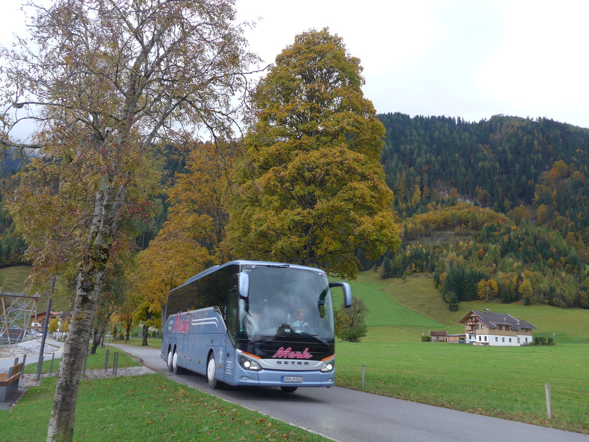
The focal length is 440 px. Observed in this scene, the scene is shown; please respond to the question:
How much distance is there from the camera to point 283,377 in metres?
11.9

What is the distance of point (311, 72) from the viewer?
772 inches

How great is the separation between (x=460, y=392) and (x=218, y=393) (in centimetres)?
818

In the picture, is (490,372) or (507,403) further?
(490,372)

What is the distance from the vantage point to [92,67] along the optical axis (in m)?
7.35

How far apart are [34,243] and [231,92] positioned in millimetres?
4596

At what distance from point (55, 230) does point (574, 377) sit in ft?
91.3

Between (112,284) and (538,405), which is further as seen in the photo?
(112,284)

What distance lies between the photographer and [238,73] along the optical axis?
352 inches

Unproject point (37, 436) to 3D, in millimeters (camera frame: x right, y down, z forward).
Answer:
(-4900, 4106, 8414)

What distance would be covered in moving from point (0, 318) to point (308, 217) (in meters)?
64.0

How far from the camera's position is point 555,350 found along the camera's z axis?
6181 cm

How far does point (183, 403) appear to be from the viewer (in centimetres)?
1121

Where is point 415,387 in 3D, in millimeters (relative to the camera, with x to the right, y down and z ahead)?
(4341, 5978, 15859)

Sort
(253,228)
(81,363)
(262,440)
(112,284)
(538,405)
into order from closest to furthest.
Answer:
(81,363), (262,440), (538,405), (253,228), (112,284)

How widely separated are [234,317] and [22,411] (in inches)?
229

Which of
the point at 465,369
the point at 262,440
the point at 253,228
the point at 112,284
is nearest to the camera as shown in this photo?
the point at 262,440

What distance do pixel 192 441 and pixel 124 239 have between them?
3.75 m

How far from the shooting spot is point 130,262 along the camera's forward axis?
24000 mm

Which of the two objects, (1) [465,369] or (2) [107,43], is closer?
(2) [107,43]

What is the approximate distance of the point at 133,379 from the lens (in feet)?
57.5

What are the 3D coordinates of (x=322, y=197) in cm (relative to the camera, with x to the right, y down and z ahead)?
(112, -94, 1747)

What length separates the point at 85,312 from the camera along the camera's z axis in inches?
250
